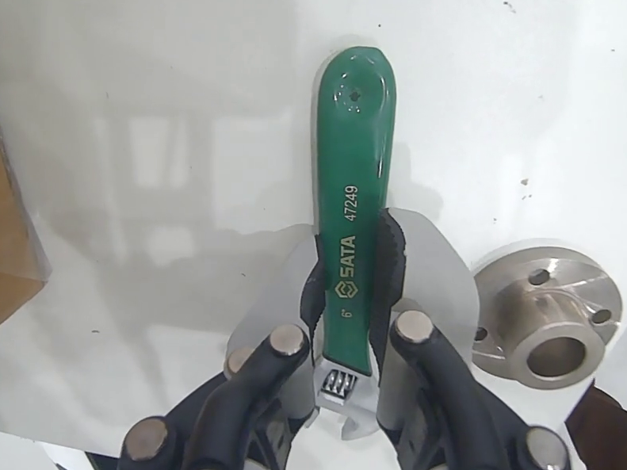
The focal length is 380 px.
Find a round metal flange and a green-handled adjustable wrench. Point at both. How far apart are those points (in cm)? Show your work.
Round metal flange: pixel (550, 308), depth ≈ 11.7 cm
Green-handled adjustable wrench: pixel (357, 96), depth ≈ 10.0 cm
Offset in the image plane ≈ 8.5 cm
Depth offset = 11.7 - 10.0 = 1.7 cm
Distance = √(offset in the image plane² + depth offset²) = √(8.5² + 1.7²) = 8.7 cm
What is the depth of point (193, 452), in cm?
6.4
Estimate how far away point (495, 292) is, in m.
0.129
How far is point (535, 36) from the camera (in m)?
0.096
